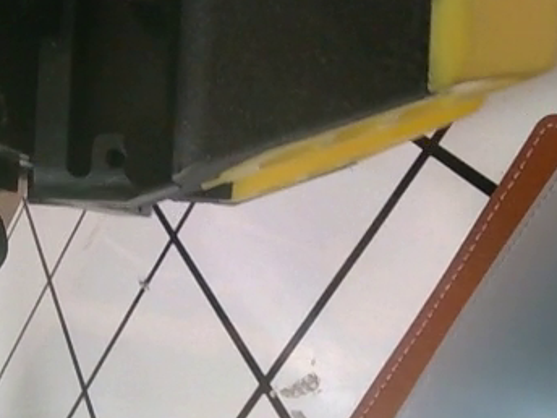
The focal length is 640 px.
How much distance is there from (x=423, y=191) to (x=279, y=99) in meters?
0.122

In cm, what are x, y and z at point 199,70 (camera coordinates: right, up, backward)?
(-1.1, 1.8, -8.7)

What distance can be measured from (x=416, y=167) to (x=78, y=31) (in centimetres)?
13.3

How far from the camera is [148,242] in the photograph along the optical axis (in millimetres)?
319

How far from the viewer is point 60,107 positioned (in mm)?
92

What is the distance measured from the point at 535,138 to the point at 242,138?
4.01 inches

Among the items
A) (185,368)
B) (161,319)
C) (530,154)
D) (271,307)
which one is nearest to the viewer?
(530,154)

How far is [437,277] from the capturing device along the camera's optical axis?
0.187 meters

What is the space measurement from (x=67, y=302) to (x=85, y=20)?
1.004 ft

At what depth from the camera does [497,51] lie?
97 millimetres

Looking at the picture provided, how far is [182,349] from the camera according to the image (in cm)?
27.1

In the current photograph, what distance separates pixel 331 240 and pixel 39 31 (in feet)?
0.481

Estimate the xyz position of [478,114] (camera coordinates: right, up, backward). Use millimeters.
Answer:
(59, 28, -193)

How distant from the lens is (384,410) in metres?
0.179

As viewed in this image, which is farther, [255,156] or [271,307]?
[271,307]

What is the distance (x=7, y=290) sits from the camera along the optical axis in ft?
1.488

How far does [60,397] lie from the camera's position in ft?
1.132

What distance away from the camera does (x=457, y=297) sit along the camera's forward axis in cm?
17.1

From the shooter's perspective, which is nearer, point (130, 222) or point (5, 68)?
point (5, 68)

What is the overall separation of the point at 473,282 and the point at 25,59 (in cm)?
12.4

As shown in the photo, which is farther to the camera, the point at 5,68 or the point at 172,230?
the point at 172,230

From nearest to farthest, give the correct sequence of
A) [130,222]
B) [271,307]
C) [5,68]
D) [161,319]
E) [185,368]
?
1. [5,68]
2. [271,307]
3. [185,368]
4. [161,319]
5. [130,222]

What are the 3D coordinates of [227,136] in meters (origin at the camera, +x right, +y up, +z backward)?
(-0.007, 0.010, -0.087)
